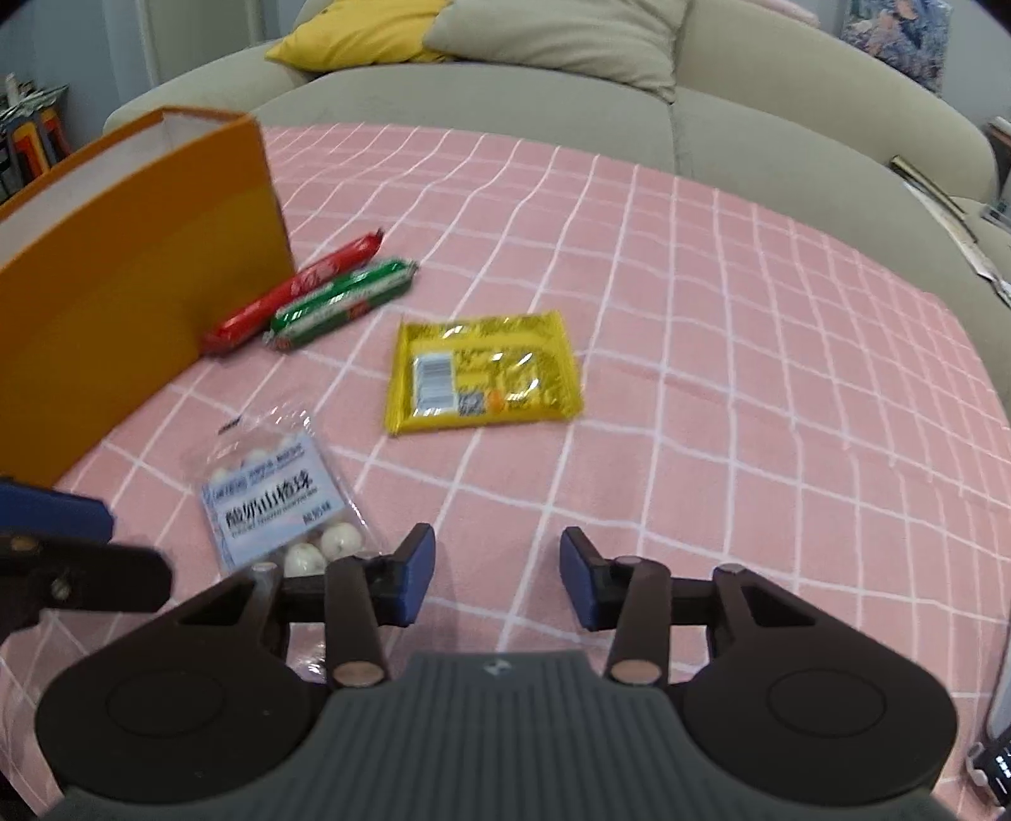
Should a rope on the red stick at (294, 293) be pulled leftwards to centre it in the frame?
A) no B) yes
A) no
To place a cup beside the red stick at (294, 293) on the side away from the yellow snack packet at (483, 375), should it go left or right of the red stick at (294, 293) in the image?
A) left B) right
A) left
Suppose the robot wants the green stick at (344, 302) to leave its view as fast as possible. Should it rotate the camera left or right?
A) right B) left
A) right
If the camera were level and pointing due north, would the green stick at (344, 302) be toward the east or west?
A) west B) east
A) west
